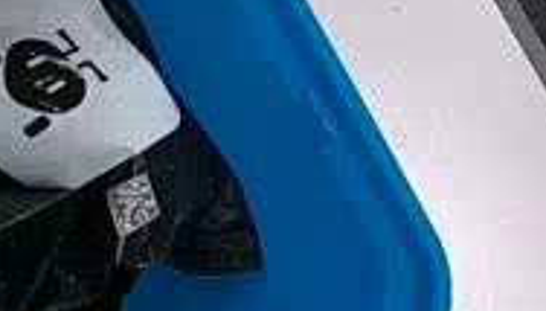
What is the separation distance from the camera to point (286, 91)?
0.581ft

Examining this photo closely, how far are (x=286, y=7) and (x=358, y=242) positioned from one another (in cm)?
7.0

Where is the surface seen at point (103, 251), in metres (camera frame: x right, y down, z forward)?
(-0.046, 0.025, 0.173)

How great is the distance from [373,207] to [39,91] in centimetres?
9.7

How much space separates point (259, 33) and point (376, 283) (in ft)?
0.26

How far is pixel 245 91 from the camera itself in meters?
0.19

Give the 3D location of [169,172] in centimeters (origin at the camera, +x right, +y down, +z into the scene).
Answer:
(-3.1, 0.5, 19.0)

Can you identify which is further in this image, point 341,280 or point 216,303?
point 216,303

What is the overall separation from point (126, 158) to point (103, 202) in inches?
0.53

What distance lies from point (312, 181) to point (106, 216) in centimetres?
5.9

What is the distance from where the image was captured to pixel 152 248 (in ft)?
0.61

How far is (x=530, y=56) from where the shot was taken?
152.7 cm

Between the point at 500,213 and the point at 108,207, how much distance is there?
20.0 cm

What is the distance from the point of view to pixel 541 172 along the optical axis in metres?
0.32

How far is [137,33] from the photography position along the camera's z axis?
20.0 cm

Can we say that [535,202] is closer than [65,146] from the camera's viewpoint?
No

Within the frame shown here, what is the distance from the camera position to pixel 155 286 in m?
0.22

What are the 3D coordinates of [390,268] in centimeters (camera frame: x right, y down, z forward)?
(3.3, 3.1, 17.9)

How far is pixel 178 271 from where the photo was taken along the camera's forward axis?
223 millimetres

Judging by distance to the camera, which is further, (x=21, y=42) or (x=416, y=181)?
(x=416, y=181)

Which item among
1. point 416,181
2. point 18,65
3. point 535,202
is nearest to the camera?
point 18,65

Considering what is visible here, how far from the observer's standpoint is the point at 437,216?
0.28m

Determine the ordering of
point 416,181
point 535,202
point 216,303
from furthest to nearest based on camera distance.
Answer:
point 535,202, point 416,181, point 216,303
